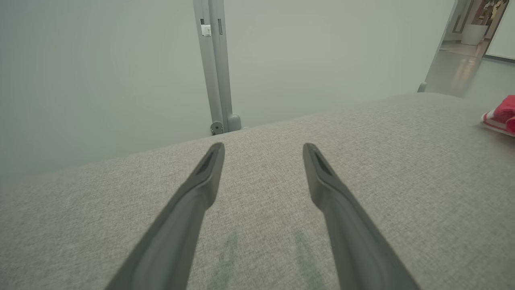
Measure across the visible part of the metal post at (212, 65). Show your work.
Real size ≈ 6.9 cm
Endpoints: (203, 67), (228, 64)
Apparent size = sqrt((228 - 203)^2 + (67 - 64)^2) = 25 px
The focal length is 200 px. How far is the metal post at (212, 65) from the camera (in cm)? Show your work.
Distance = focal length * real size / apparent size = 200 * 6.9 / 25 = 55.2 cm
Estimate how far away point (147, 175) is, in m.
0.201
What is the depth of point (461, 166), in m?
0.199
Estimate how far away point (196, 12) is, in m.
0.436
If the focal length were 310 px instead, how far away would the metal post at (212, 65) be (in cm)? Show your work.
Distance = focal length * real size / apparent size = 310 * 6.9 / 25 = 85.6 cm
